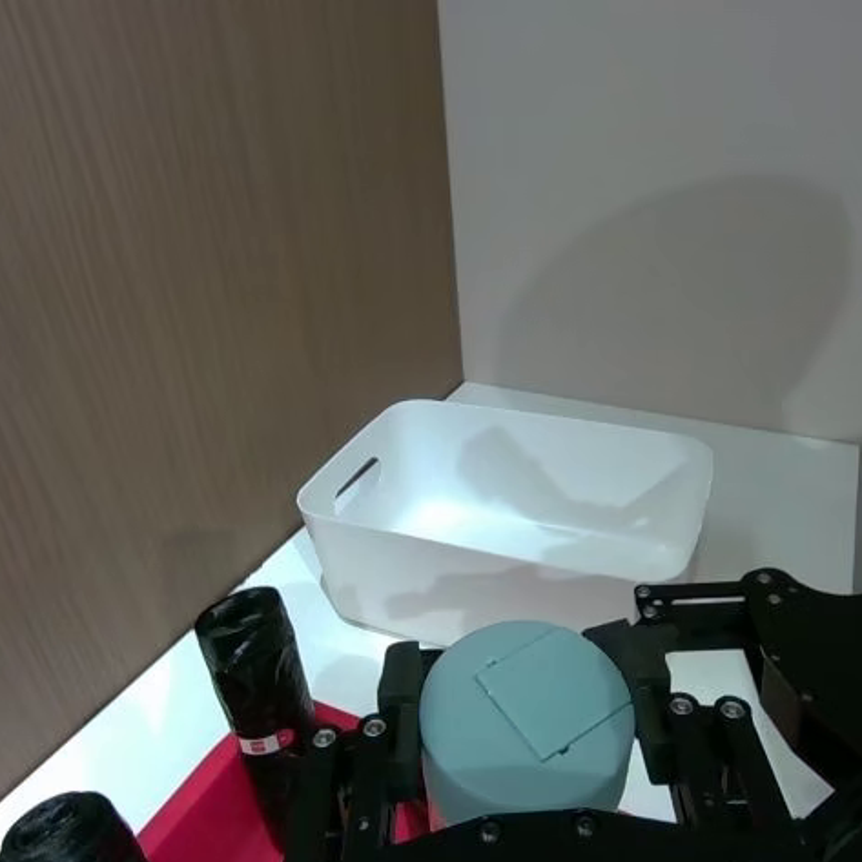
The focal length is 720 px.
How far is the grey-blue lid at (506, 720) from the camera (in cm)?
16.6
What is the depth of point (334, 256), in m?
0.677
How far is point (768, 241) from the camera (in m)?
0.720
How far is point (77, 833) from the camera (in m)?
0.280
